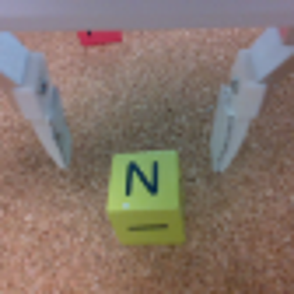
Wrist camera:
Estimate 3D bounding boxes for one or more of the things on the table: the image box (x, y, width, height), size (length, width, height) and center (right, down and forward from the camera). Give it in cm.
- yellow cube: [105, 150, 81, 95], [3.6, 3.5, 3.6], [0.1, 2.8, 19.4] cm

